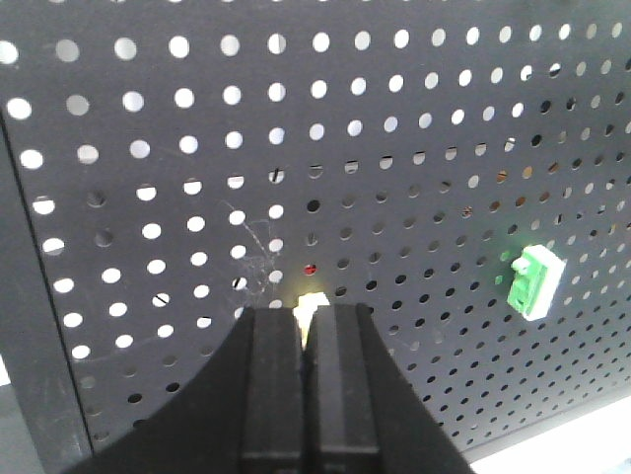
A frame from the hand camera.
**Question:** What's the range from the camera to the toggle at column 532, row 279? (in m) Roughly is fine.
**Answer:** 0.25 m from the camera.

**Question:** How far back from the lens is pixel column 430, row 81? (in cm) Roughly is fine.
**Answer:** Around 19 cm.

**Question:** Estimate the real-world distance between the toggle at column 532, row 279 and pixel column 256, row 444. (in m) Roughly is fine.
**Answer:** Around 0.22 m.

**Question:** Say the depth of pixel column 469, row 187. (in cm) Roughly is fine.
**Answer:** 22 cm, roughly.

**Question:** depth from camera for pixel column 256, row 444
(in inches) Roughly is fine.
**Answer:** The depth is 3 in.

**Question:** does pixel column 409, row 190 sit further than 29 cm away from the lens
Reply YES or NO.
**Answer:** NO

